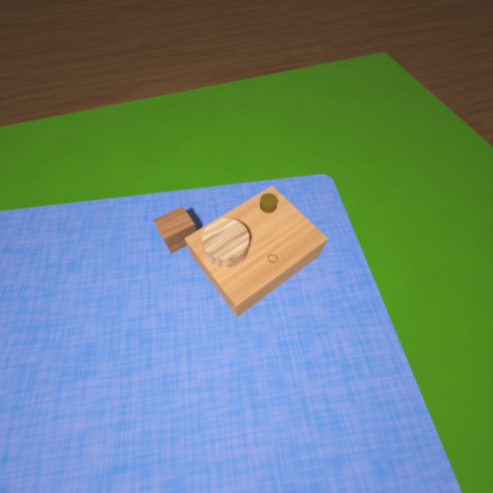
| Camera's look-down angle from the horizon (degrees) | 61 |
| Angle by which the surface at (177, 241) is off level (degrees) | 90 |
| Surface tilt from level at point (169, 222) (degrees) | 0 |
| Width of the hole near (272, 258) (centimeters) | 0.9 |
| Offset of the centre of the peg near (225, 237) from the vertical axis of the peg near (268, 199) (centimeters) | 6.1 |
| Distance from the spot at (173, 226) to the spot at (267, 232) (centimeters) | 9.1 |
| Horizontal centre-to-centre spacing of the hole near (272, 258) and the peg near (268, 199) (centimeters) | 5.7 |
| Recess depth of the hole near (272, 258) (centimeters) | 0.5 |
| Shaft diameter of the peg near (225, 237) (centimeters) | 4.0 |
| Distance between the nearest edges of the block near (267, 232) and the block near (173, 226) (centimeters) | 1.1 |
